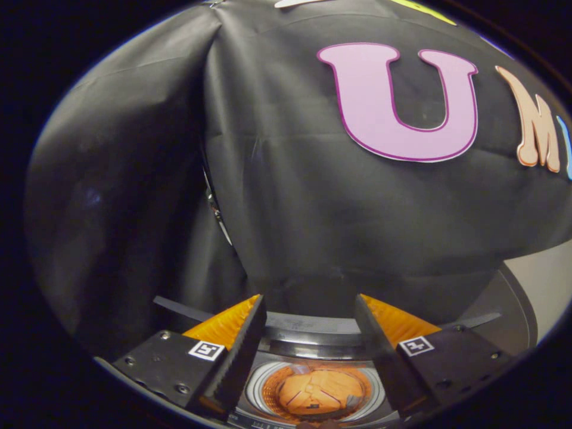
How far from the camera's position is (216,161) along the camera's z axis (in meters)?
0.312

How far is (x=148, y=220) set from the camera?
0.768 feet

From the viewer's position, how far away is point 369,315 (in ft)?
0.325

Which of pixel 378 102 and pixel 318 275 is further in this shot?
pixel 318 275

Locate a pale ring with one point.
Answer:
(257,387)

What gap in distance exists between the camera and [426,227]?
0.966 feet

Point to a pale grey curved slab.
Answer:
(547, 286)

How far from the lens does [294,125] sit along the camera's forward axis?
0.297m

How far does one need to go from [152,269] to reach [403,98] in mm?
497

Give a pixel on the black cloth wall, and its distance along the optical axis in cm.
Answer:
(297, 196), 35.4 cm

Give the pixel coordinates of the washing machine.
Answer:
(315, 333)

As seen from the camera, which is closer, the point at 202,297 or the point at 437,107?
the point at 437,107

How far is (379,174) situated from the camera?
292 millimetres

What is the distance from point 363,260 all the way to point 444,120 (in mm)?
343

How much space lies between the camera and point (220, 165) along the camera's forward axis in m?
0.311

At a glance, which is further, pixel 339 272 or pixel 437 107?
pixel 339 272

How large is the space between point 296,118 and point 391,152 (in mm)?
170

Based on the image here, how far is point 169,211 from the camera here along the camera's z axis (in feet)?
0.890

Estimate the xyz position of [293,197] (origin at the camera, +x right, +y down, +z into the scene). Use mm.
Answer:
(13, -36, 356)

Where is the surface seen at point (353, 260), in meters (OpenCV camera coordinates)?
(0.135, 0.107, 0.371)

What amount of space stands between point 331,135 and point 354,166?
0.234 feet
